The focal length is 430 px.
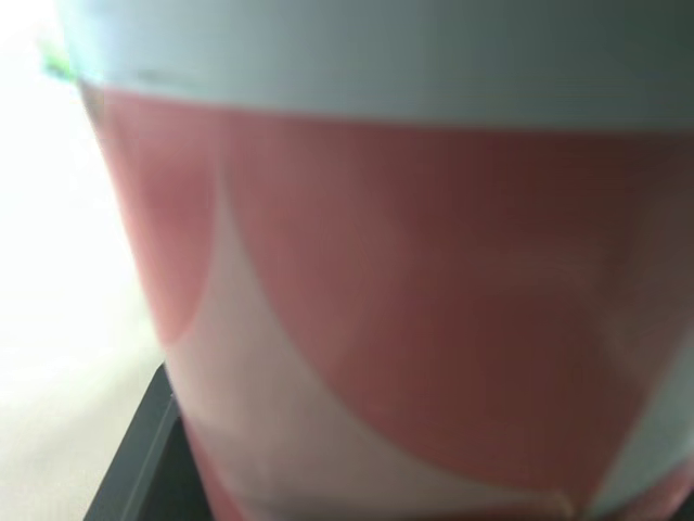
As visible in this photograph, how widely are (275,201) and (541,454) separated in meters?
0.058

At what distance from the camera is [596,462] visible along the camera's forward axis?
7.2cm

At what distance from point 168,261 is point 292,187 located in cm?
3.1

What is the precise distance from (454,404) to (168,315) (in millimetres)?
54

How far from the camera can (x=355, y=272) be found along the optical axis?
0.064 metres

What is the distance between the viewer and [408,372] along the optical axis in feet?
0.205

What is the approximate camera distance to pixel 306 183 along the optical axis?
67 millimetres

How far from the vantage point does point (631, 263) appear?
6.8 cm

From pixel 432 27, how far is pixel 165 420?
7.1cm

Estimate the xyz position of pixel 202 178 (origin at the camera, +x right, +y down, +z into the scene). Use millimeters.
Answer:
(-26, -15, 76)

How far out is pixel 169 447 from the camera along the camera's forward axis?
0.060 meters

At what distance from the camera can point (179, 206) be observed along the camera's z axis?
0.265 ft

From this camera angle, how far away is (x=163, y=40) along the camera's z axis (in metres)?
0.080

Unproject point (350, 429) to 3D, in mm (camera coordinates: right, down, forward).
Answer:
(0, 26, 65)

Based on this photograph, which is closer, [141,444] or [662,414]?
[141,444]

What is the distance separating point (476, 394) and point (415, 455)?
0.043 feet

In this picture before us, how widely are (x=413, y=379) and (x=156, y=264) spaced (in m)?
0.055

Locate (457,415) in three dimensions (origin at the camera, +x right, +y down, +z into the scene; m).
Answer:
(0.016, 0.023, 0.063)

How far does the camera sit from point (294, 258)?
0.218 ft
